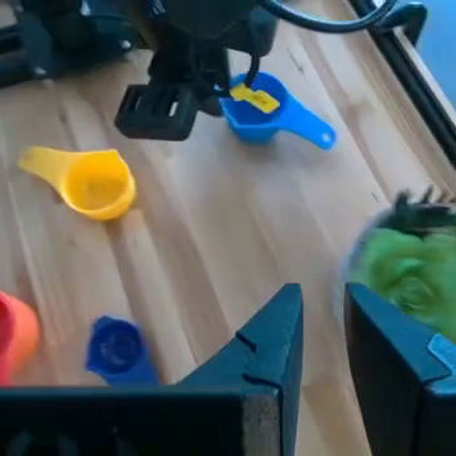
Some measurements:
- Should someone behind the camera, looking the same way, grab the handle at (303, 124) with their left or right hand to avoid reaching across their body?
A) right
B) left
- A)
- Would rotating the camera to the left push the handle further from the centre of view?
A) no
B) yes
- B)
